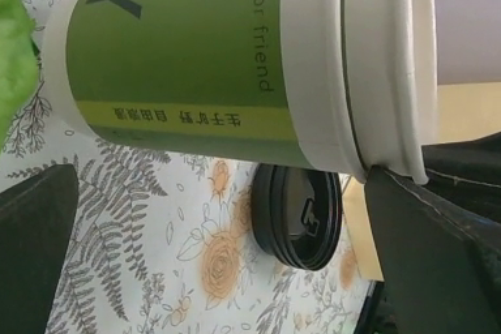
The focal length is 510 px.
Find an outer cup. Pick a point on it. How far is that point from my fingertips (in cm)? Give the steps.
Where the fingertips would meet: at (221, 178), depth ≈ 14.9 cm
Outer cup: at (214, 50), depth ≈ 14.4 cm
Forward = object depth - fingertip depth = 14.4 - 14.9 = -0.5 cm
Right of the fingertips ≈ -0.2 cm
Down from the fingertips ≈ -3.7 cm
Straight-line distance = sqrt(forward^2 + right^2 + down^2) = sqrt((-0.5)^2 + (-0.2)^2 + (-3.7)^2) = 3.7 cm
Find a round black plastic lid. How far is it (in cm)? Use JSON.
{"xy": [295, 202], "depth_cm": 36.7}
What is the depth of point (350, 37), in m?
0.124
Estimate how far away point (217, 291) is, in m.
0.324
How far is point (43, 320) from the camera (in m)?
0.125
